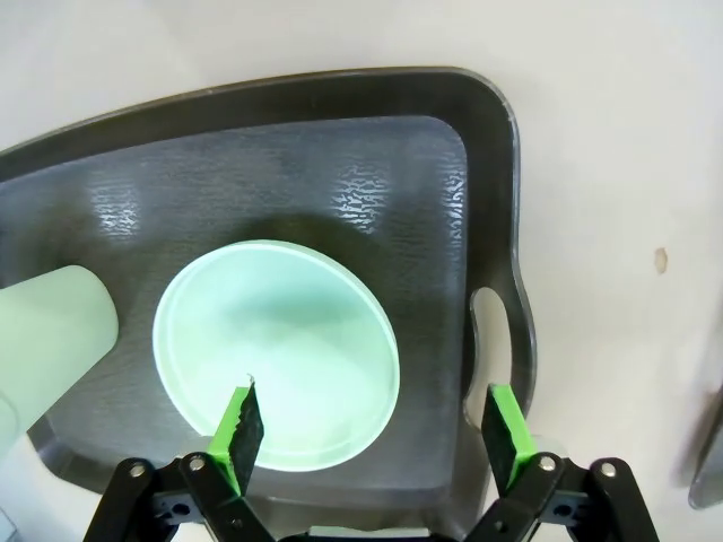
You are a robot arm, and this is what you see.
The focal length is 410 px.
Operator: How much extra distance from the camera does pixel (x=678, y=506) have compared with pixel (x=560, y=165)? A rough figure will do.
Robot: 6 cm.
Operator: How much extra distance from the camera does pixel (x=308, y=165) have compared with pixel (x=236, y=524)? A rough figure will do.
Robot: 12 cm.
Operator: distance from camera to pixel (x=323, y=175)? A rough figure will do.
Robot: 20 cm.
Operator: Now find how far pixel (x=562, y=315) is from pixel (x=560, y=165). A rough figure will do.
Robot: 8 cm.
